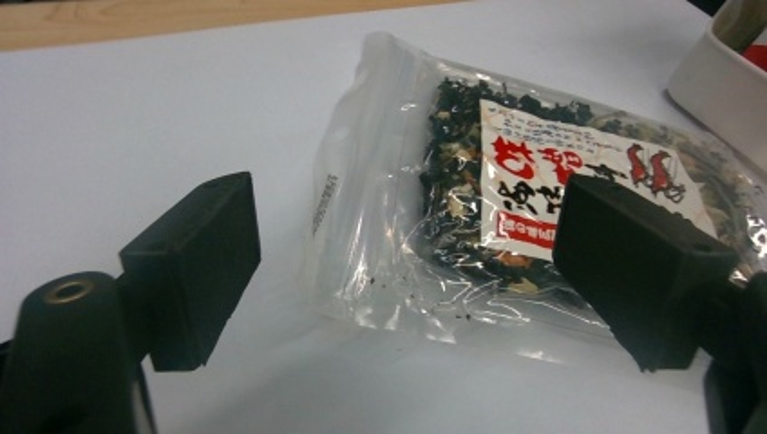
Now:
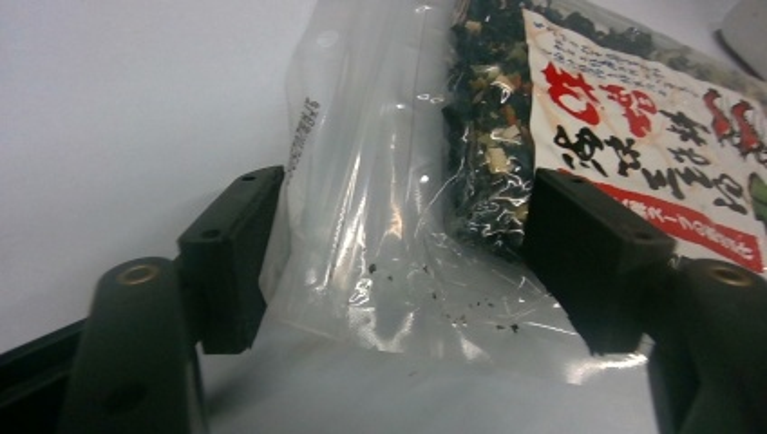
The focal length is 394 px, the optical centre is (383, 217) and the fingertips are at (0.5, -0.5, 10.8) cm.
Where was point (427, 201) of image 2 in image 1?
[405, 236]
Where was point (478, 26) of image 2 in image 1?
[447, 114]
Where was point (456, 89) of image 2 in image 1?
[429, 160]
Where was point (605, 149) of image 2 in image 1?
[536, 195]
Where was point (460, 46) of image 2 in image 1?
[434, 130]
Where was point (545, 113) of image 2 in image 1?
[491, 173]
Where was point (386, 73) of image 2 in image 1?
[380, 154]
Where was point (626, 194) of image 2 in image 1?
[550, 225]
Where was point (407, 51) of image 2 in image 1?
[395, 138]
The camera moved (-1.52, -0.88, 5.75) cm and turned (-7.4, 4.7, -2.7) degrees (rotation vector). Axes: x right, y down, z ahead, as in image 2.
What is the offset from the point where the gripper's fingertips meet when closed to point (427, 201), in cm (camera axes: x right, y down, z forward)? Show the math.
Same point in image 1: (405, 236)
Lens distortion: small
With the camera's turn undone = (405, 236) rotated by (7.4, -4.7, 2.7) degrees = (373, 185)
Parallax in x = 373 - 427 = -54 px
Pixels from centre = 373 - 383 = -10 px
Depth = (focal length * move right - pixels from centre * move ahead) / parallax = (394 * (-1.52) - (-10) * 5.75) / (-54) = (-598.88 - (-57.5)) / (-54) = -541.38 / (-54) = 10.0 cm
Right of the camera = (x - centre x) * depth / focal length = (427 - 383) * 10.0 / 394 = 1.1 cm
Down from the camera = (y - centre y) * depth / focal length = (201 - 217) * 10.0 / 394 = -0.4 cm
Offset = (right, down, depth) - fingertips = (1.1, -0.4, 10.0) - (0.5, -0.5, 10.8) = (0.6, 0.1, -0.8) cm
Would the fingertips close on that exact spot? yes
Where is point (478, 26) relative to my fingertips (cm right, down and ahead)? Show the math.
Same point in image 1: (447, 114)
Lens distortion: small
With the camera's turn undone = (447, 114) rotated by (7.4, -4.7, 2.7) degrees = (422, 61)
Parallax in x = 422 - 478 = -56 px
Pixels from centre = 422 - 383 = 39 px
Depth = (focal length * move right - pixels from centre * move ahead) / parallax = (394 * (-1.52) - 39 * 5.75) / (-56) = (-598.88 - 224.25) / (-56) = -823.13 / (-56) = 14.7 cm
Right of the camera = (x - centre x) * depth / focal length = (478 - 383) * 14.7 / 394 = 3.5 cm
Down from the camera = (y - centre y) * depth / focal length = (26 - 217) * 14.7 / 394 = -7.1 cm
Offset = (right, down, depth) - fingertips = (3.5, -7.1, 14.7) - (0.5, -0.5, 10.8) = (3.0, -6.6, 3.9) cm
Would the fingertips close on that exact spot? no
